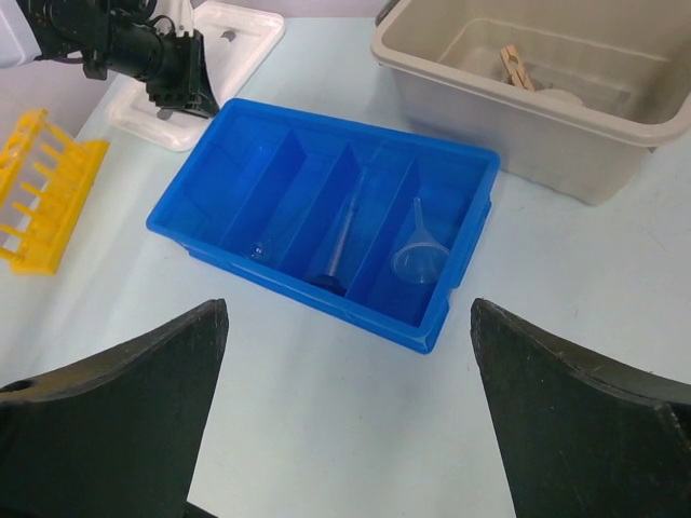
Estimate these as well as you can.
The spot at <407, 158>: more than 630 mm from the lens or not?
no
What's the camera depth reading for the spot at <119, 221>?
Depth: 610 mm.
Camera-to-spot at <577, 64> range?
The camera is 490 mm from the spot at <577, 64>.
what is distance between the spot at <282, 231> and the spot at <258, 65>
Roughly 321 mm.
Distance of the spot at <282, 231> from the lens?
It's roughly 520 mm from the lens.
What's the depth to the spot at <423, 394>?
403 mm or so.
For my depth test, please say which of the spot at <258, 65> and the spot at <333, 480> is the farther object.
It would be the spot at <258, 65>.
How distant is the spot at <333, 480> from the spot at <423, 394>?
117 mm
